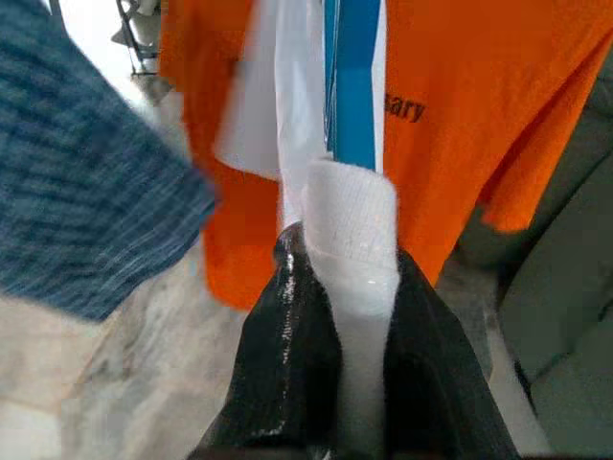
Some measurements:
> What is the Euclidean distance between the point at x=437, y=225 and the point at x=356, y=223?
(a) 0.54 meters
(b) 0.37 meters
(b) 0.37 meters
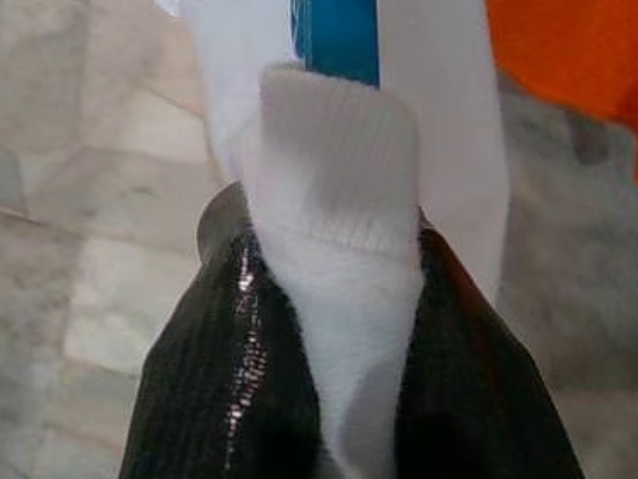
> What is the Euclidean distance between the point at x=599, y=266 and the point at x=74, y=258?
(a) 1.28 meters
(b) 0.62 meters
(b) 0.62 meters
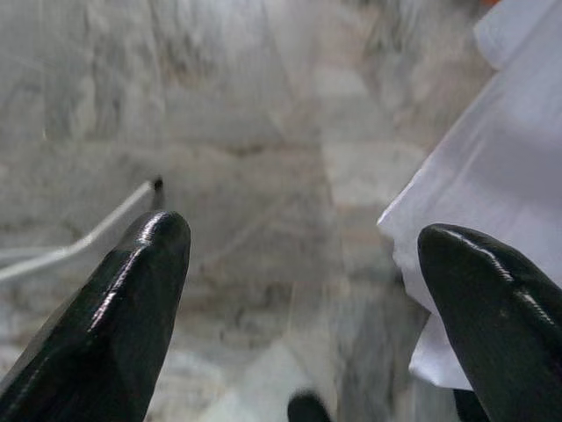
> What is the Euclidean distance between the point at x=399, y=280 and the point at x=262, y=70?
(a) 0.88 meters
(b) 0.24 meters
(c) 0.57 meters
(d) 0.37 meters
(c) 0.57 meters
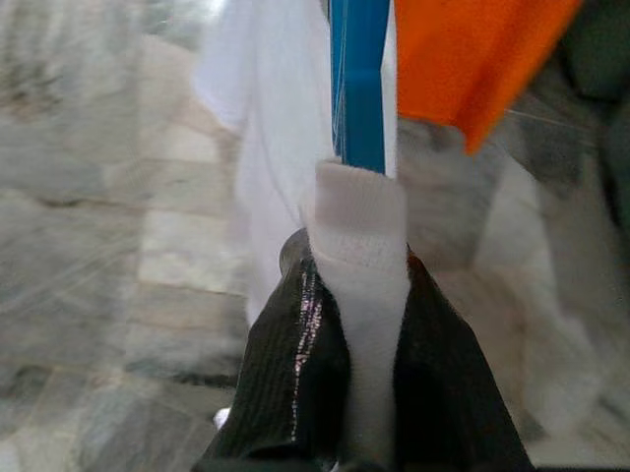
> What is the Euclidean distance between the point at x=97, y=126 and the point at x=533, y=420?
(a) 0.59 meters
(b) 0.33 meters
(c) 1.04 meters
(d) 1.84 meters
(c) 1.04 meters
